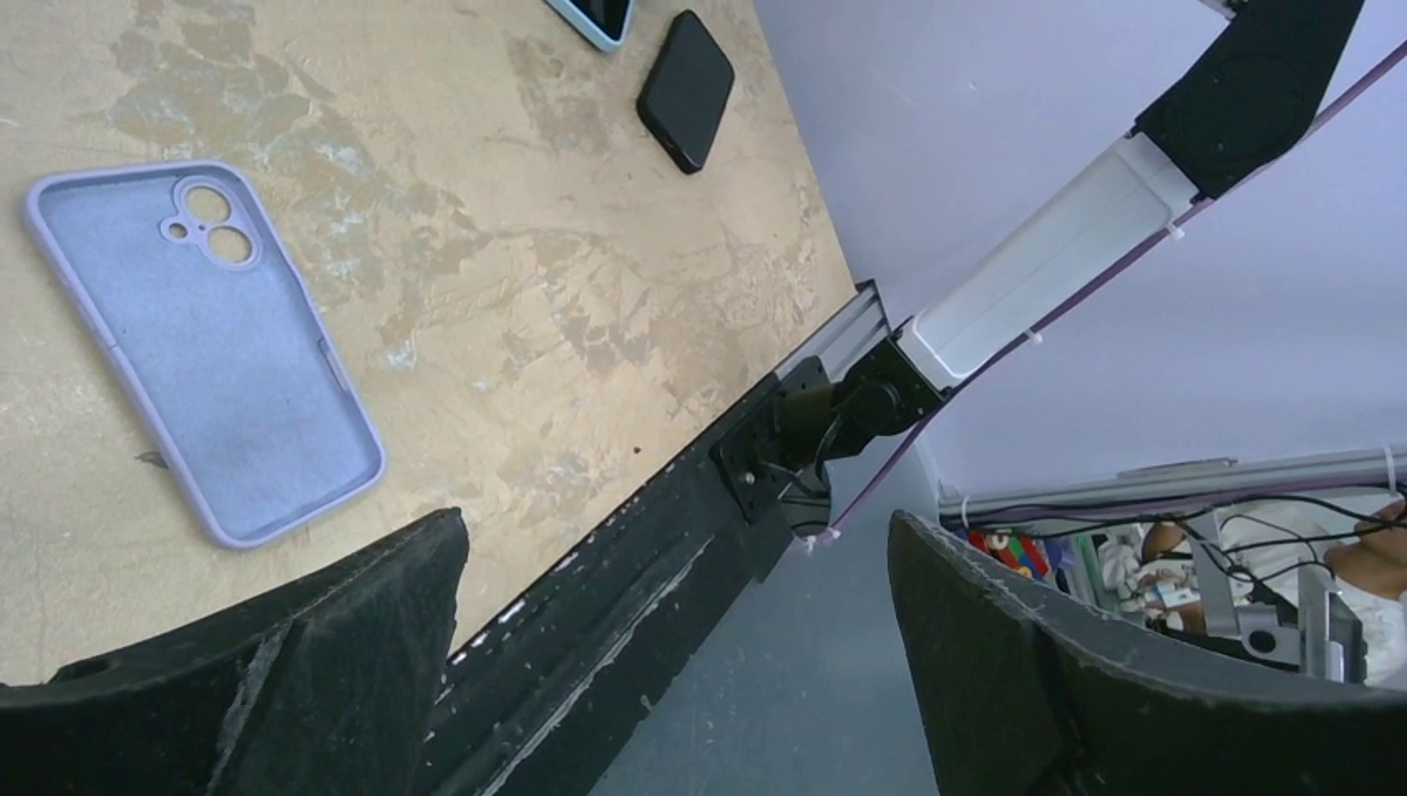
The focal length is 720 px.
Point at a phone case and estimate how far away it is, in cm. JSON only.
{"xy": [203, 322], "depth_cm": 28.4}
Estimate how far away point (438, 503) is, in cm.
35.5
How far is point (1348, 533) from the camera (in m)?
0.712
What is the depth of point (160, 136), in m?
0.286
